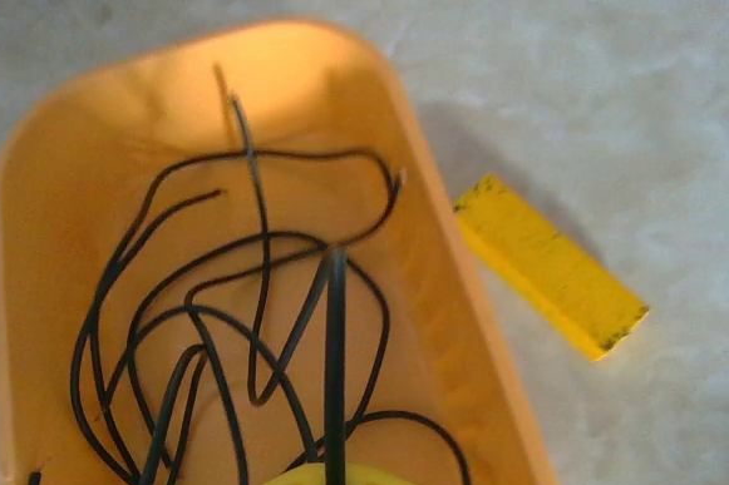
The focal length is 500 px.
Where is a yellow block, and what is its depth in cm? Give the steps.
Pixel: (550, 266)
Edges: (462, 195), (624, 337)
Size in pixels = sqrt((624 - 462)^2 + (337 - 195)^2) = 215 px
Physical size: about 9.0 cm
Depth = focal length * physical size / size in pixels = 500 * 9.0 / 215 = 20.9 cm
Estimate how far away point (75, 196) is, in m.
0.222
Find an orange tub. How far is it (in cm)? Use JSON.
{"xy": [484, 326], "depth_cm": 15.3}
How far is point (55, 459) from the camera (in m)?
0.171
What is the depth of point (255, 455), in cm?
20.9
